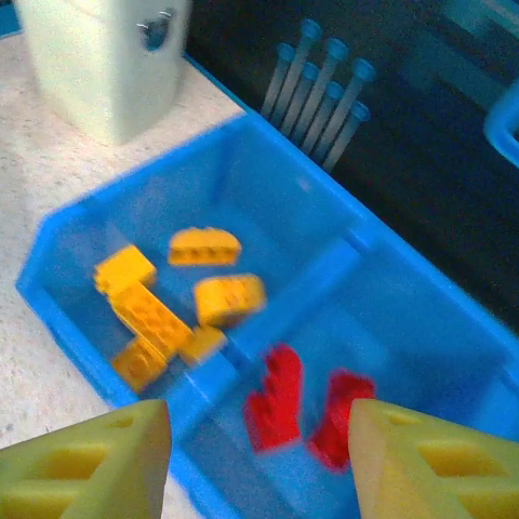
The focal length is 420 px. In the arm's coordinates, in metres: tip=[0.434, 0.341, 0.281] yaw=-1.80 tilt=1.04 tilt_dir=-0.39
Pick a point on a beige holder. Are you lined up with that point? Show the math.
Beige holder: pixel (101, 54)
Spot straight below the gripper: (167, 494)
Error right in the image ~ -0.101 m
Error up in the image ~ 0.326 m
Image right, in the arm's axes = (cos(yaw), sin(yaw)) = (cos(-1.80), sin(-1.80)) = (-0.227, -0.974)
Image up, in the arm's axes = (-sin(yaw), cos(yaw)) = (0.974, -0.227)
Move = error right * image right + error up * image up = -0.101 * (-0.227, -0.974) + 0.326 * (0.974, -0.227) = (0.340, 0.024) m
Target = tip + move = (0.434, 0.341) + (0.340, 0.024) = (0.774, 0.365) m
Distance to move = sqrt(0.340**2 + 0.024**2) = 0.341 m
Lined up (within 0.02 m)? 0.341 >= 0.02, so no
